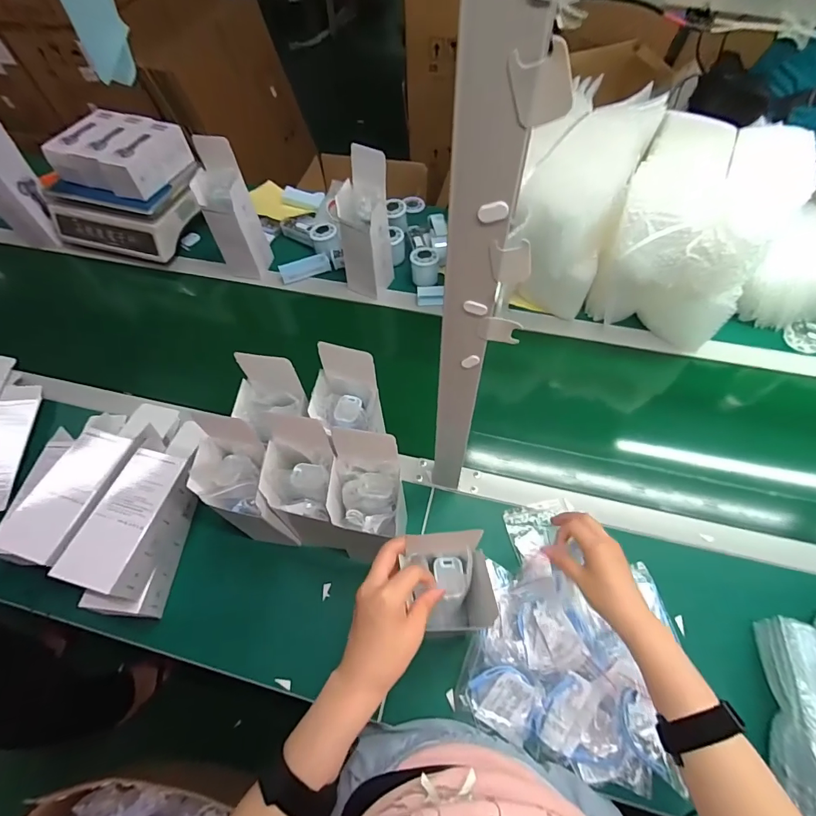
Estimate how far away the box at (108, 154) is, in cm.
87.4
